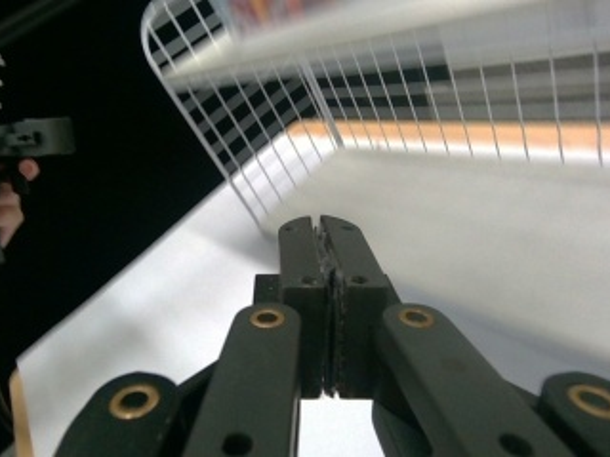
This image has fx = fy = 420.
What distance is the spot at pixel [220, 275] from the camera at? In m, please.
about 0.457 m
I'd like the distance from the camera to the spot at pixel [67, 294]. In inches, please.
about 40.9 in
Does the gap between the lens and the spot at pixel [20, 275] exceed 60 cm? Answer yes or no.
yes
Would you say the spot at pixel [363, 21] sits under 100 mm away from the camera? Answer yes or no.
no
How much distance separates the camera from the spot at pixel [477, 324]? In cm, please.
about 28.2 cm
